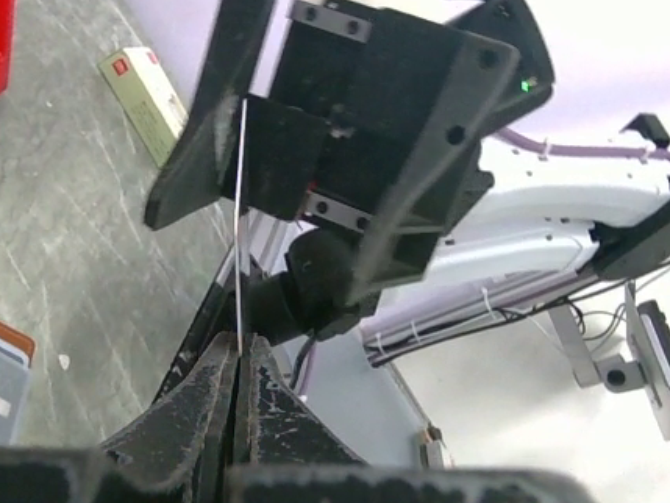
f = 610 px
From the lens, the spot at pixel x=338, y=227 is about 0.292m away.
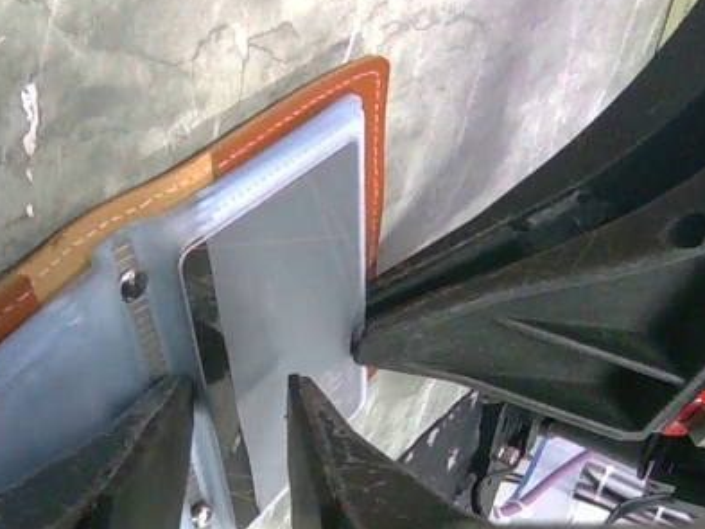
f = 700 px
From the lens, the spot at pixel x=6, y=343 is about 0.103m away.
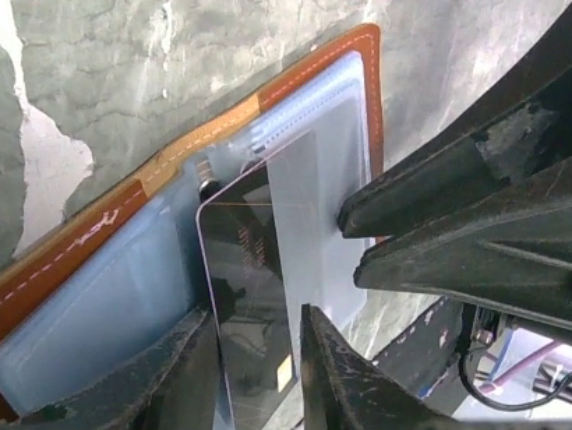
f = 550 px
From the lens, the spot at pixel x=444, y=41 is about 0.238m away.
